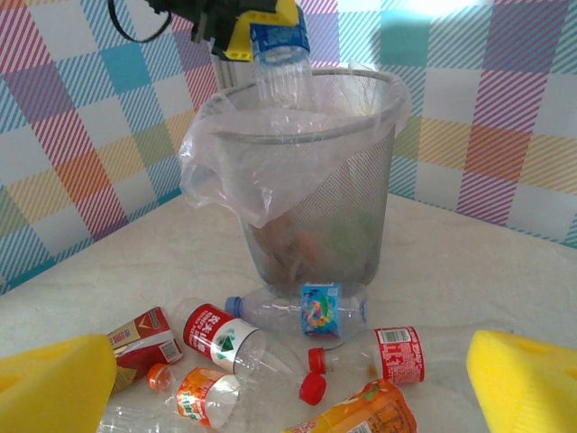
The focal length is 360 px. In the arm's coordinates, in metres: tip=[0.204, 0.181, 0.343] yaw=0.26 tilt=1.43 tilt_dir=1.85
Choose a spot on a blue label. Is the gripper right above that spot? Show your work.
Blue label: at (319, 298)
Where the gripper would land: below the image
Error right in the image ≈ 0.011 m
Error up in the image ≈ 0.256 m
Image right, in the arm's axes = (cos(yaw), sin(yaw)) = (cos(0.26), sin(0.26)) = (0.966, 0.257)
Image up, in the arm's axes = (-sin(yaw), cos(yaw)) = (-0.257, 0.966)
Move = error right × image right + error up × image up = 0.011 × (0.966, 0.257) + 0.256 × (-0.257, 0.966) = (-0.055, 0.250) m
Target = tip + move = (0.204, 0.181) + (-0.055, 0.250) = (0.149, 0.431) m
Length of the move = √((-0.055)² + 0.250²) = 0.256 m
Lined up (within 0.02 m)? 0.256 ≥ 0.02, so no
